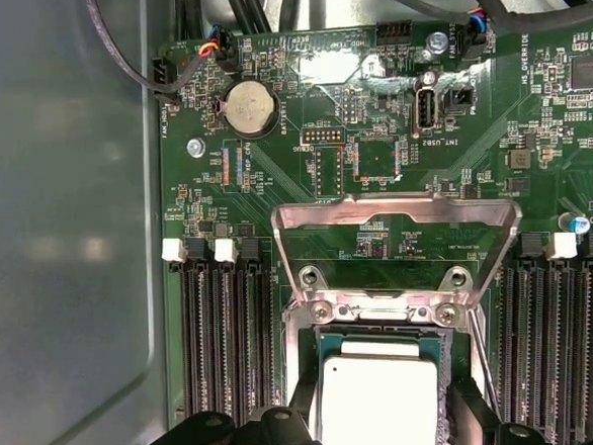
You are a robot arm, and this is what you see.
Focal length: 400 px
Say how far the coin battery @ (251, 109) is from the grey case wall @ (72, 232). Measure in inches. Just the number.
3.0
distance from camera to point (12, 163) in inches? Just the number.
4.0
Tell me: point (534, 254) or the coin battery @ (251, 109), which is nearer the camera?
point (534, 254)
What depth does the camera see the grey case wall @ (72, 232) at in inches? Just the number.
4.8
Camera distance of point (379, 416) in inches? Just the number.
5.7
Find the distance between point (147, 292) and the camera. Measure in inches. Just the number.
6.4
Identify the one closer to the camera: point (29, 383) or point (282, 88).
point (29, 383)
